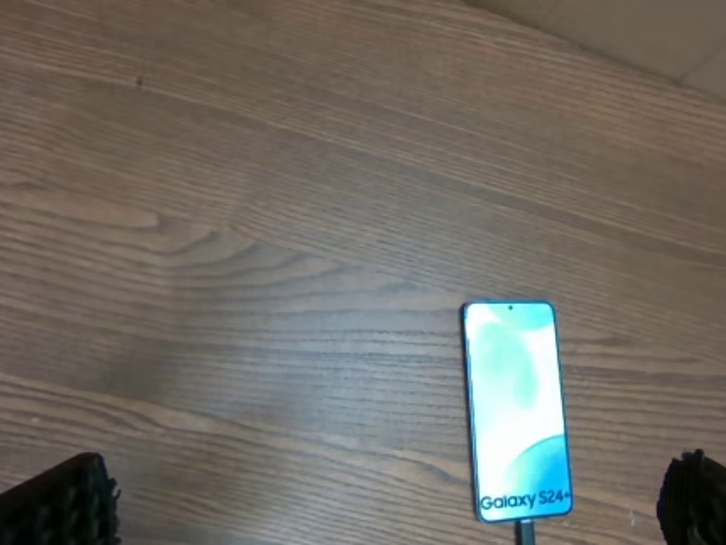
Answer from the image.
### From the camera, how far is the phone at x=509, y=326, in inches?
The phone at x=509, y=326 is at a depth of 16.3 in.

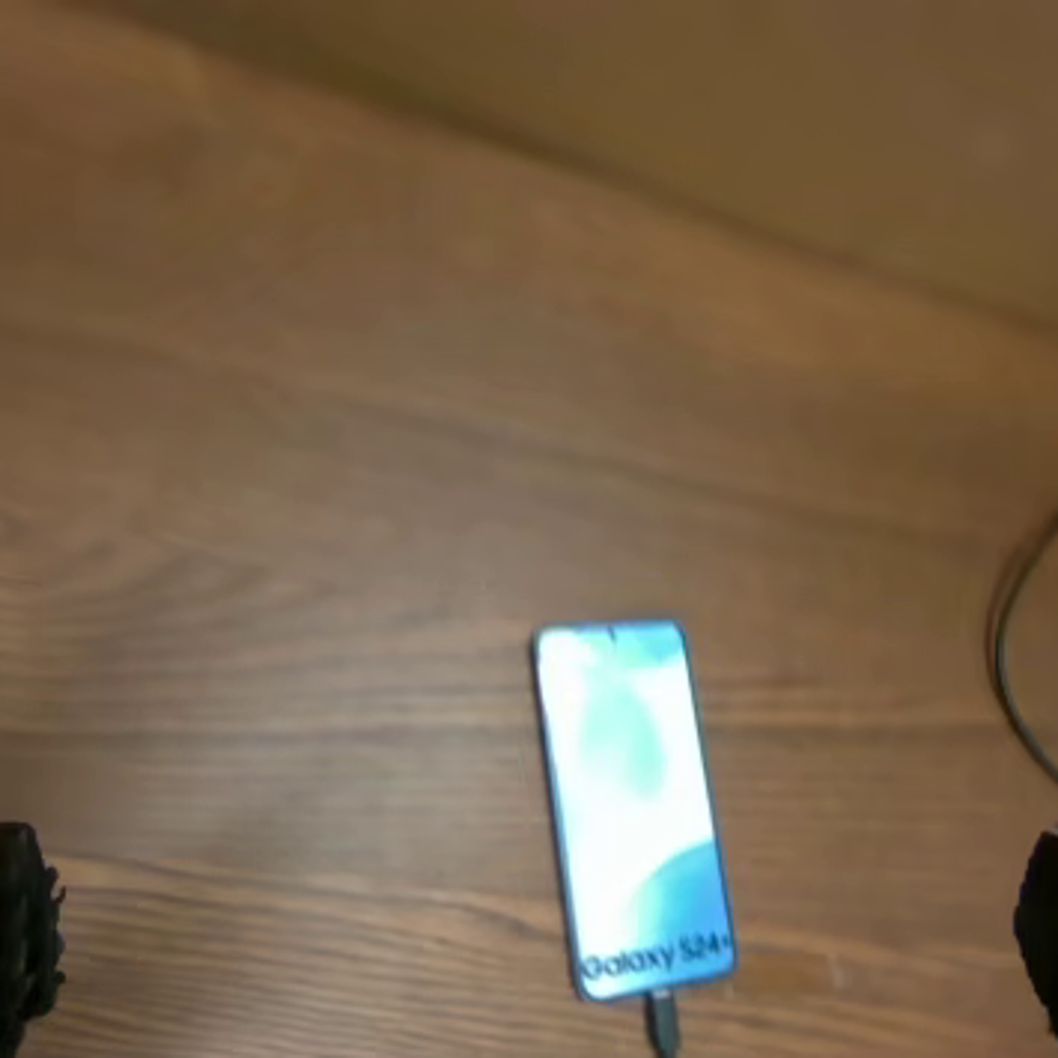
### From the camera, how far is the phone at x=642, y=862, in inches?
The phone at x=642, y=862 is at a depth of 16.7 in.

